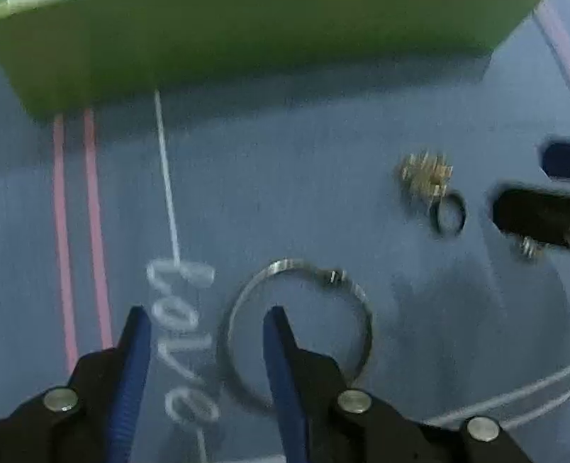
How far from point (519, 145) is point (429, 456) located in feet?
0.70

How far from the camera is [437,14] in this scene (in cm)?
18.6

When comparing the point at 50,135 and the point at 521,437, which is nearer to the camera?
the point at 50,135

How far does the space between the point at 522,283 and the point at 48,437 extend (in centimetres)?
22.1

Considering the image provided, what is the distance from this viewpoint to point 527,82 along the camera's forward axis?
0.813 feet

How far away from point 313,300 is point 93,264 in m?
0.09

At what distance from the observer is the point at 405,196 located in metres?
0.20

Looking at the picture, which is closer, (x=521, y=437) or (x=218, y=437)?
(x=218, y=437)

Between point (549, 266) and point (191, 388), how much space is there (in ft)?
0.65

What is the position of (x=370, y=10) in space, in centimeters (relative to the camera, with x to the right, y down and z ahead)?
(4.0, -9.3, 16.9)

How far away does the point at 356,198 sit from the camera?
19.3 cm

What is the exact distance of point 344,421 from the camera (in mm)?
77

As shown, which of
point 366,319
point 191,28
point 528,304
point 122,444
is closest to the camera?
point 122,444

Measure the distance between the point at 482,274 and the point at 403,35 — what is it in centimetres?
12.3

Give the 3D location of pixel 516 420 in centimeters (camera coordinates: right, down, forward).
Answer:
(12.3, 9.6, 18.7)

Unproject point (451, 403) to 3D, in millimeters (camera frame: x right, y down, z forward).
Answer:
(80, 79, 181)

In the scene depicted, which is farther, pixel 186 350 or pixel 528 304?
pixel 528 304

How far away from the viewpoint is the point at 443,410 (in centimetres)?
17.9

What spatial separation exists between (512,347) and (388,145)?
0.12 metres

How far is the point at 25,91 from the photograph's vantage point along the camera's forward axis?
14.2 cm

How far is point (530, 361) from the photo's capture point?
0.20 meters

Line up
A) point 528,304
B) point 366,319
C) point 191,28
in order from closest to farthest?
point 191,28
point 366,319
point 528,304

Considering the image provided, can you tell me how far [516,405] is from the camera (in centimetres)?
18.9
